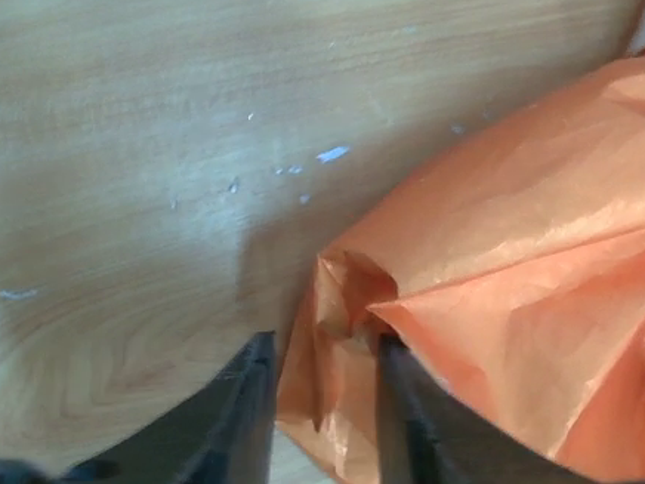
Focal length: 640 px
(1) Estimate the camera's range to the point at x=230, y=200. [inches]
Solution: 5.9 inches
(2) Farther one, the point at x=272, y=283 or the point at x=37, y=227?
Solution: the point at x=272, y=283
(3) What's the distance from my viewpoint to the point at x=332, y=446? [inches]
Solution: 5.5 inches
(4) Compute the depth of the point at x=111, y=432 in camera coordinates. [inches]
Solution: 5.8 inches
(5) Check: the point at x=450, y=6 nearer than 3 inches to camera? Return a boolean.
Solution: false
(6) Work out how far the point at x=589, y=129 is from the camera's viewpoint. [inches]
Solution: 5.9 inches
